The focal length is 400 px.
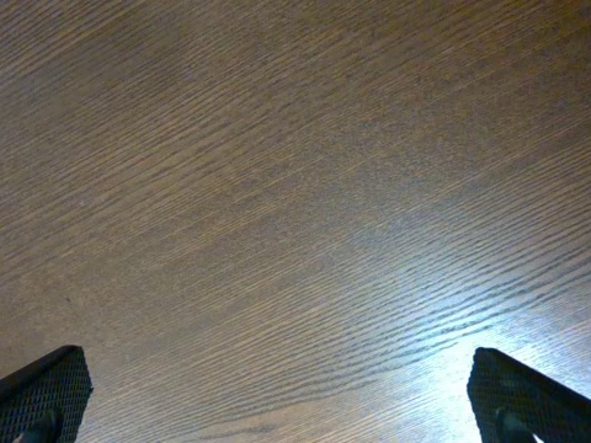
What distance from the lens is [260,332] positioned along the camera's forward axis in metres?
0.256

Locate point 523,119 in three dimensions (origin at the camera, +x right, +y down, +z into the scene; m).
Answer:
(0.131, -0.058, 0.235)

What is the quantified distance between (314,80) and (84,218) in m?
0.161

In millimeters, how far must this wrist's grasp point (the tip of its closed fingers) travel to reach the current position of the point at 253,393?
188

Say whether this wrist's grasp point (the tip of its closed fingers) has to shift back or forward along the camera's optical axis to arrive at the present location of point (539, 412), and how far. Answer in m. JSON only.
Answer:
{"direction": "back", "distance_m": 0.022}

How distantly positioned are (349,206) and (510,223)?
98mm

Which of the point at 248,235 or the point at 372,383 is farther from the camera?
the point at 372,383

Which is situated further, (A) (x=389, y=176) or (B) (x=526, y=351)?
(B) (x=526, y=351)

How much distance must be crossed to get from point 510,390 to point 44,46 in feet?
0.871

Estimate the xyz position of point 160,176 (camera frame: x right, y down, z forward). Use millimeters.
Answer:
(-81, -27, 234)

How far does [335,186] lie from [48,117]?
0.173m

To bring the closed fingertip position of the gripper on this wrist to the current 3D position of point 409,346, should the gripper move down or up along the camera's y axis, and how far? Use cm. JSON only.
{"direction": "down", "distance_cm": 4.6}

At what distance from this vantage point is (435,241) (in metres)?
0.248

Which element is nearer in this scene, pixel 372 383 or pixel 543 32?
pixel 543 32

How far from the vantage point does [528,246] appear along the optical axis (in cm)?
25.0

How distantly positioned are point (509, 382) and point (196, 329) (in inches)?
8.12

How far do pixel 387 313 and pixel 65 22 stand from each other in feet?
0.837

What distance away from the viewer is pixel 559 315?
0.258 meters

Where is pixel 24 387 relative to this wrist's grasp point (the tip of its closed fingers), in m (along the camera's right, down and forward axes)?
(-0.044, -0.004, -0.025)

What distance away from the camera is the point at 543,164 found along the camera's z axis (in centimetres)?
24.0

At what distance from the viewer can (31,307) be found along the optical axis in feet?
0.811

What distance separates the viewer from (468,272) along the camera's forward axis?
25.2 centimetres

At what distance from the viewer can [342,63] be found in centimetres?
22.5

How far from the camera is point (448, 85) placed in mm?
230

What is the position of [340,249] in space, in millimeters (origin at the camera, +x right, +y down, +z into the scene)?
(27, 17, 247)
